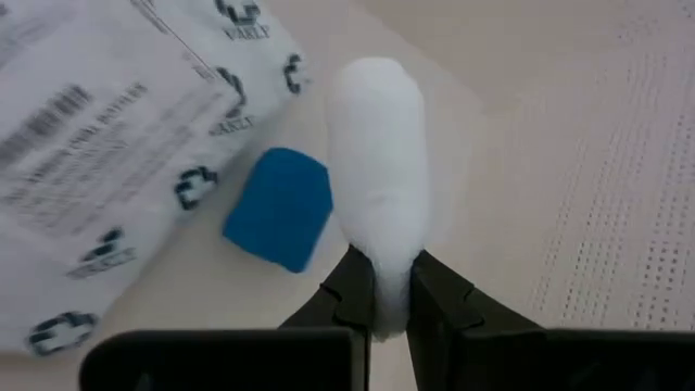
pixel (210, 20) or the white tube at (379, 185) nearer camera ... the white tube at (379, 185)
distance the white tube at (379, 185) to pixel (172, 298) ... 15.4cm
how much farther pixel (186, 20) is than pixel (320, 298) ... 12.1cm
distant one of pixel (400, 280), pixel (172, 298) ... pixel (172, 298)
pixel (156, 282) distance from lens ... 18.9cm
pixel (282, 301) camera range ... 21.2cm
